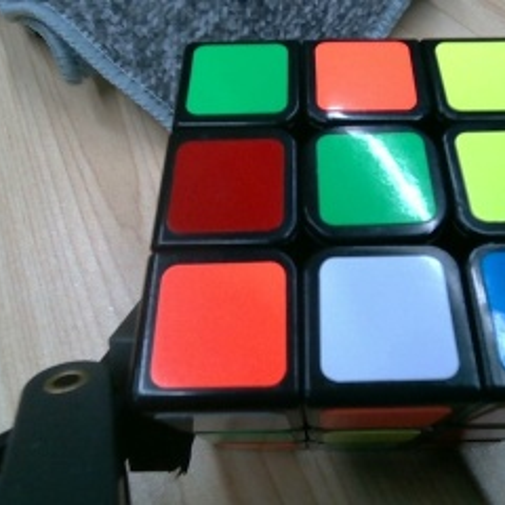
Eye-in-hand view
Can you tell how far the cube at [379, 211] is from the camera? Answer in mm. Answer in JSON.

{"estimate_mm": 67}

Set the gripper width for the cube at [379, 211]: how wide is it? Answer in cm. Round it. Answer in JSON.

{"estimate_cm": 2}

